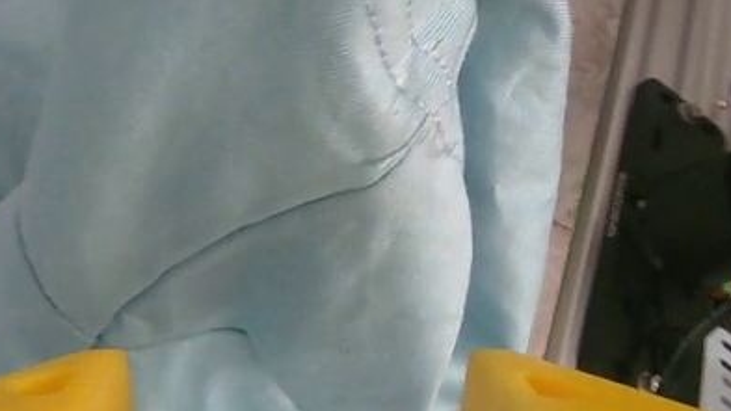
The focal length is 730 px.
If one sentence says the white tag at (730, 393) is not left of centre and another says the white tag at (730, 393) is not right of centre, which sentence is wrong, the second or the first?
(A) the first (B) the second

(B) the second

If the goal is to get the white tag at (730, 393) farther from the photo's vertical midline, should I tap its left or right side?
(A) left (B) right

(A) left

